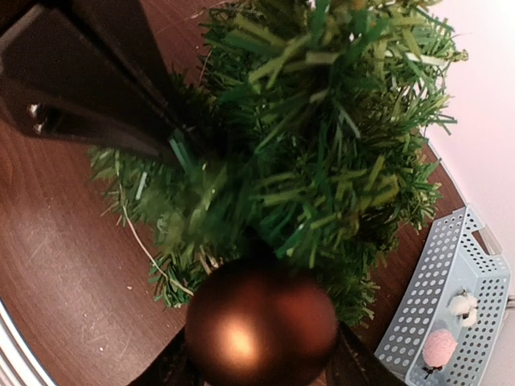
Measured against the pink pompom at pixel x=440, y=345 and the bronze bauble at pixel x=261, y=323, the gripper tips sit closer to the bronze bauble.
